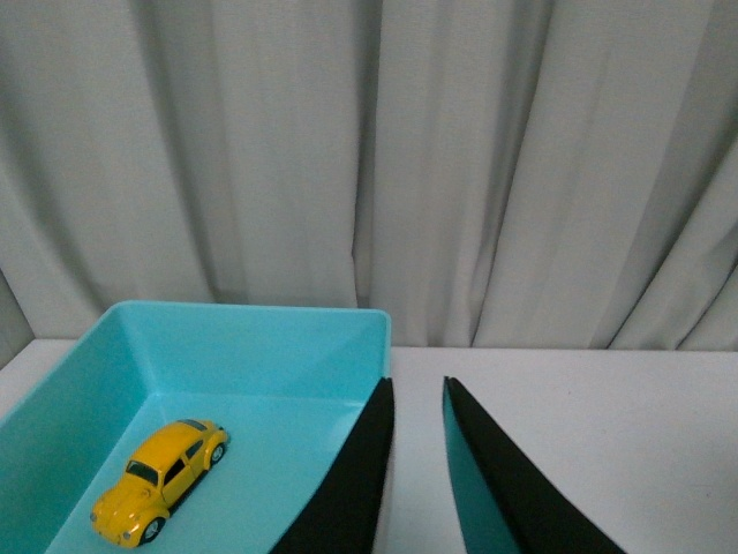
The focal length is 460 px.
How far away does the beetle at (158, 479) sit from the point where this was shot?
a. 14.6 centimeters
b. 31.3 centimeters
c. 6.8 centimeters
b
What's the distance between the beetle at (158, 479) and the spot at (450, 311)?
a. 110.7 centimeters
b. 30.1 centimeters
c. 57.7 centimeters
b
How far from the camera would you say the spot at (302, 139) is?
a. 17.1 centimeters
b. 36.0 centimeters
b
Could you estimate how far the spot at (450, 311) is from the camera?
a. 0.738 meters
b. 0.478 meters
b
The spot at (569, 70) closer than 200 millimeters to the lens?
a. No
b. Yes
a
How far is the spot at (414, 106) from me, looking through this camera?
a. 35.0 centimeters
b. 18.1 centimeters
a
